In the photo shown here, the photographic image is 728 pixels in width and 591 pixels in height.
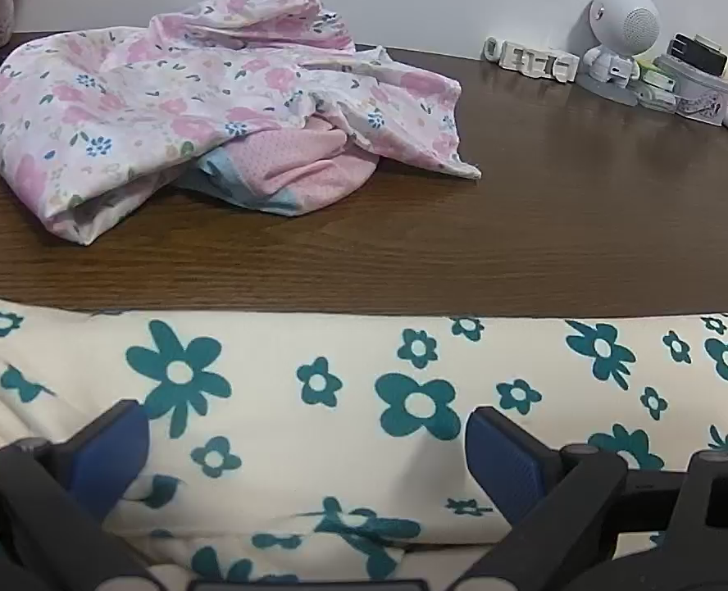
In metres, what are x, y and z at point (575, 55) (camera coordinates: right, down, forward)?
(0.264, -0.288, 0.671)

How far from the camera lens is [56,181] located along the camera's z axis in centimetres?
20.8

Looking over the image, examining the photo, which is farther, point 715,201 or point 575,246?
point 715,201

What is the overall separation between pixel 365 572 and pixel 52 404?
90 millimetres

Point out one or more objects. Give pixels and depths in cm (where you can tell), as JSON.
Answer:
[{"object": "brown table", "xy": [595, 212], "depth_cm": 35.8}, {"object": "crumpled pink floral garment", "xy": [211, 106]}]

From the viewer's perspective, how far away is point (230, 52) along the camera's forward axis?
1.064 feet

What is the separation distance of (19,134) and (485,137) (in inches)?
12.26

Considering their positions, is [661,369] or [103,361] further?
[661,369]

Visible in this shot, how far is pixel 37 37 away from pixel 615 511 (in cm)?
55.9

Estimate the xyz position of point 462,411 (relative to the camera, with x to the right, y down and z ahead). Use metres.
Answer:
(0.030, 0.035, 0.182)

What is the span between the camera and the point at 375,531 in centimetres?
14.8

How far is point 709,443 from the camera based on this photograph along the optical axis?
0.199 m

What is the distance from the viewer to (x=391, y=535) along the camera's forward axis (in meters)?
0.149

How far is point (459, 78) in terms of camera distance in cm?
54.2

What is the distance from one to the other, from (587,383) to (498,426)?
0.087m

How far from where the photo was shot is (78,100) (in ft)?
0.783

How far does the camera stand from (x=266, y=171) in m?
0.251

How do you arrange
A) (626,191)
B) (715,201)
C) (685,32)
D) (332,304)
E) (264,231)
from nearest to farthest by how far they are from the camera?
(332,304)
(264,231)
(626,191)
(715,201)
(685,32)
